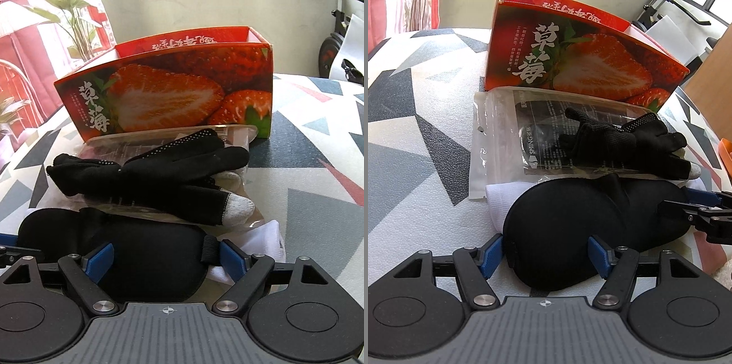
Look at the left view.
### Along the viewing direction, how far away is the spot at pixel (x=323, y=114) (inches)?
11.3 inches

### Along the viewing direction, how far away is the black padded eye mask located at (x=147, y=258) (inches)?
5.9 inches

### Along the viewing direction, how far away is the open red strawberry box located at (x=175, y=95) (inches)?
9.6 inches

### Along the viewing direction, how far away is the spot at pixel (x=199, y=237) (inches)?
6.2 inches

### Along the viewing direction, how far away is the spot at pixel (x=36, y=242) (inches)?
7.0 inches

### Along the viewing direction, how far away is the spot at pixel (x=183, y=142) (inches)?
8.2 inches

